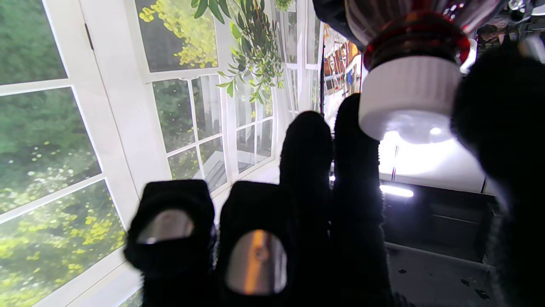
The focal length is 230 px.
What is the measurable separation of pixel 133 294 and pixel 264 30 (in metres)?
0.839

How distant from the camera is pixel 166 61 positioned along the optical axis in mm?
489

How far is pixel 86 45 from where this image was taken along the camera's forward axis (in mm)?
367

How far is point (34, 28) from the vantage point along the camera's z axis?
31.4cm

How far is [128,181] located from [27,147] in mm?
170

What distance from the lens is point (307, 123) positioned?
10.1 centimetres

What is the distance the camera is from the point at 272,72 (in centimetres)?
89.0

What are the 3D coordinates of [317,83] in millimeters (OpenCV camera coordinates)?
(227, -390, 1339)

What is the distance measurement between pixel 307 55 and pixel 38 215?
111.0 cm

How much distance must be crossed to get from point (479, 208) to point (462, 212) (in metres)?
0.197

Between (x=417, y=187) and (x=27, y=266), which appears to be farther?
(x=417, y=187)

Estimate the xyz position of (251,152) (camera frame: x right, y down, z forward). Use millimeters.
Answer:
(-99, 3, 875)

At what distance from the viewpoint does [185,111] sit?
564mm

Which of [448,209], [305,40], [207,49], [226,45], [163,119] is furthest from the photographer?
[448,209]

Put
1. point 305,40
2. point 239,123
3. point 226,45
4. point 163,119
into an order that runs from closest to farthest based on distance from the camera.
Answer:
point 163,119
point 226,45
point 239,123
point 305,40

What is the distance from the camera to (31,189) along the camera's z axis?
1.137ft

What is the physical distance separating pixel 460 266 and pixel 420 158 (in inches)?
51.62

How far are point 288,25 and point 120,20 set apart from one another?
70.9 cm

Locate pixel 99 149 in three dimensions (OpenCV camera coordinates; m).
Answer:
(-0.323, -0.004, 0.416)

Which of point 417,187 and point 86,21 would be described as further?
point 417,187

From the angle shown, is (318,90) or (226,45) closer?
(226,45)

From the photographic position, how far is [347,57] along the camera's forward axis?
2.746 metres

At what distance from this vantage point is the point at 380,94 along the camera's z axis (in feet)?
0.277
